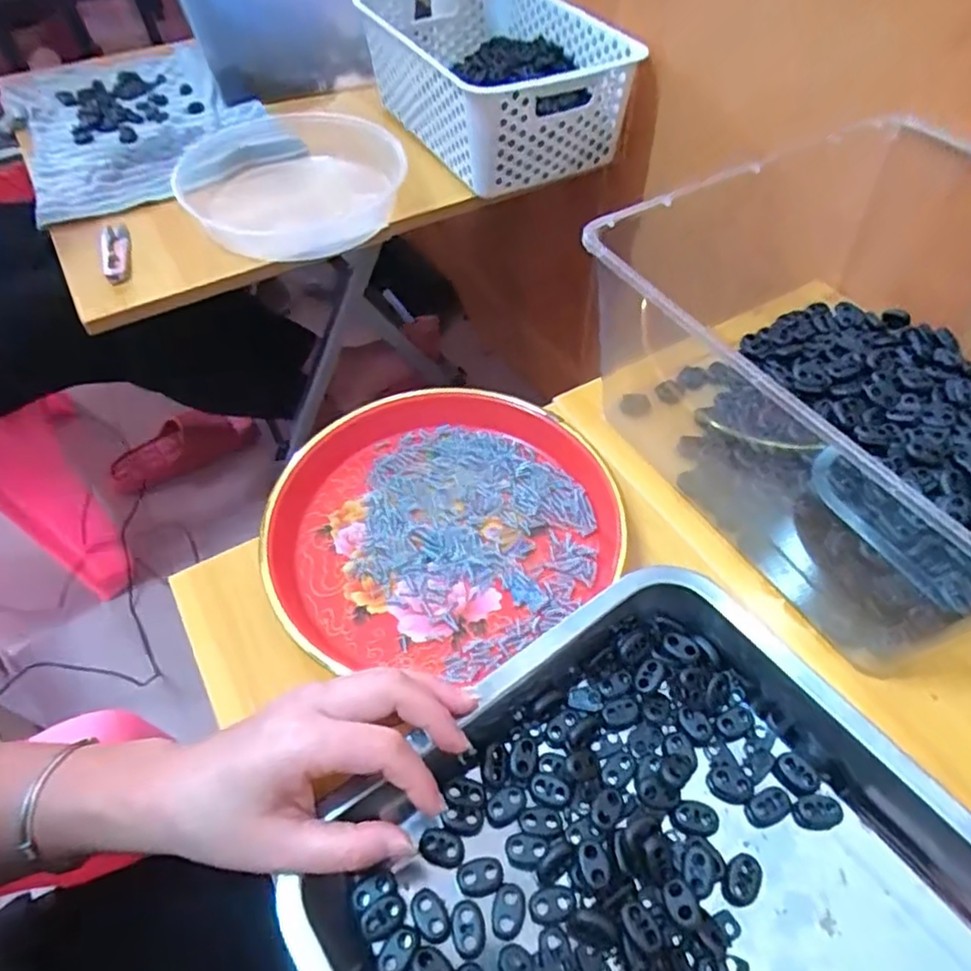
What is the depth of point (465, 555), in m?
0.392
